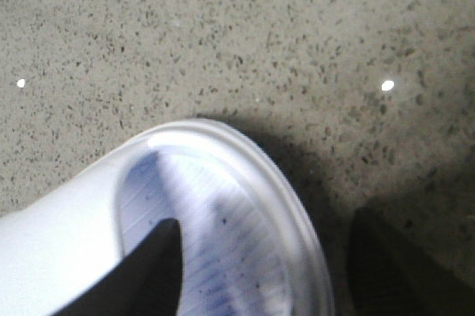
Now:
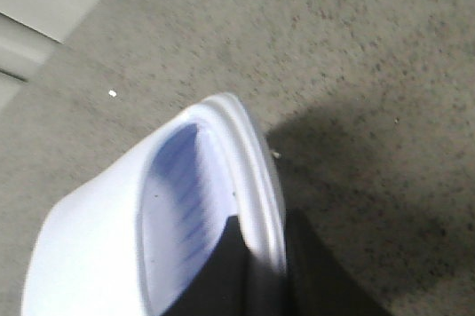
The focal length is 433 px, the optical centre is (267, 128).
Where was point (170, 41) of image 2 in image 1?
out of view
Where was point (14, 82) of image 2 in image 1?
out of view
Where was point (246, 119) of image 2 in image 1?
moved
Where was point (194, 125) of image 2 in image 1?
moved
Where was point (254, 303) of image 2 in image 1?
on the gripper
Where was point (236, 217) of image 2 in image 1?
moved
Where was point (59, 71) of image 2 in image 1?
out of view
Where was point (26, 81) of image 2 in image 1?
out of view
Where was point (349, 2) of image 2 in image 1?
out of view
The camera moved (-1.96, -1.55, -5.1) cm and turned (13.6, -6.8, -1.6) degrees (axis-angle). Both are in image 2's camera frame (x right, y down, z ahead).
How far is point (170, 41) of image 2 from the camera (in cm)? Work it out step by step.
Same point in image 1: out of view, so can't triangulate
Depth by eye ≈ 35.2 cm
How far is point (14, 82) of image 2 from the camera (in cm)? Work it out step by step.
Same point in image 1: out of view, so can't triangulate
Depth by eye ≈ 52.4 cm
